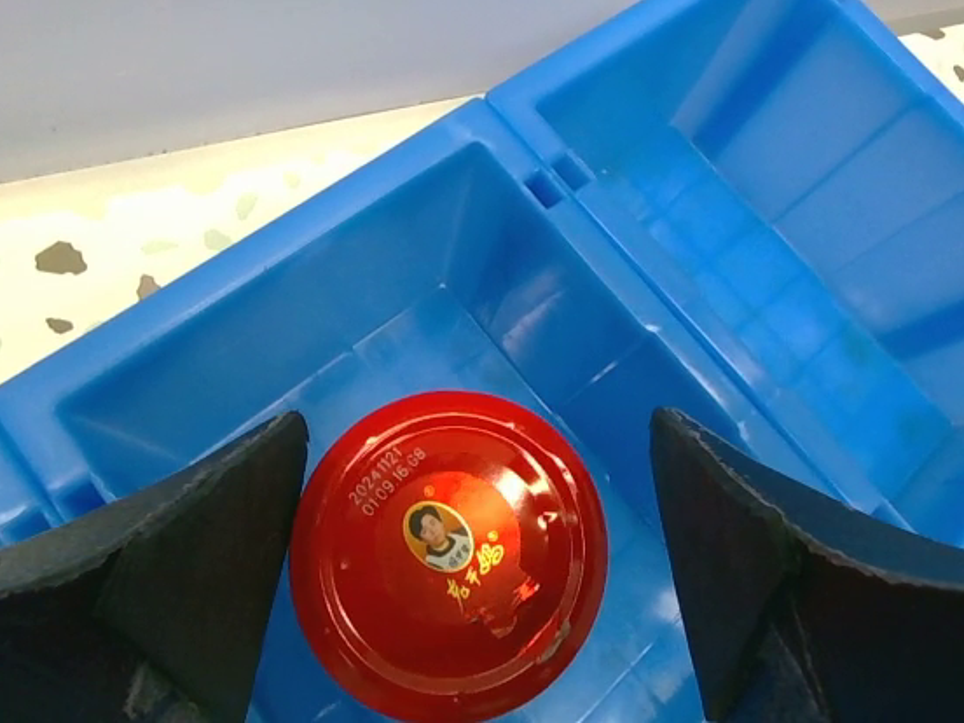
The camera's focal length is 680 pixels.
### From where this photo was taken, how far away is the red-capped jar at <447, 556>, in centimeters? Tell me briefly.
13.6 cm.

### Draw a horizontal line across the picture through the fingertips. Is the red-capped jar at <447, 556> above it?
No.

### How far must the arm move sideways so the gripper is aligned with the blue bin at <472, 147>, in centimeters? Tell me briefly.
Probably 0.5 cm to the left.

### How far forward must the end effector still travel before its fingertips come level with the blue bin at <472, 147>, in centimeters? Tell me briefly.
9.2 cm forward.

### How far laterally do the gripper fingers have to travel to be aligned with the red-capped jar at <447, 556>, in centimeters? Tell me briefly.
Estimate: 0.6 cm to the left.

